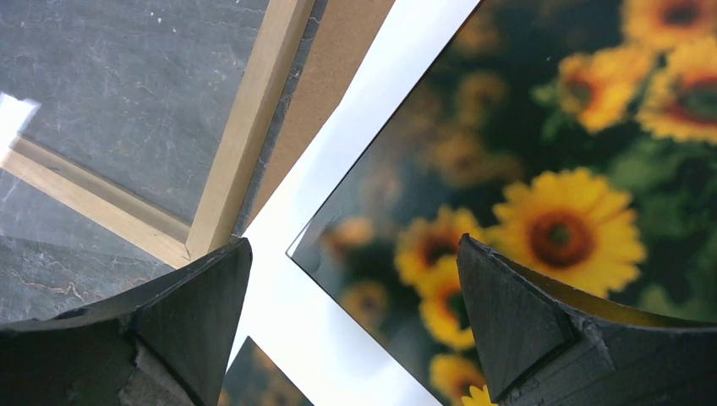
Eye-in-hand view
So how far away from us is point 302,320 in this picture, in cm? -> 19.1
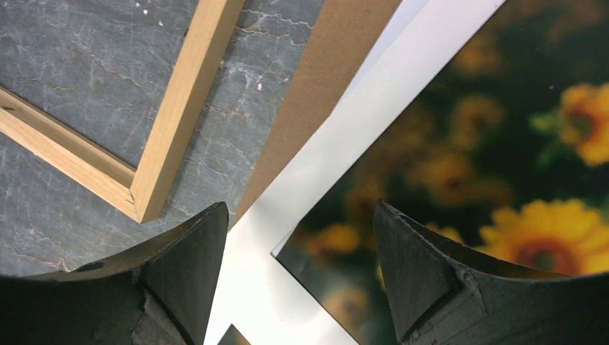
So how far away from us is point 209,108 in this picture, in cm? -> 17.9
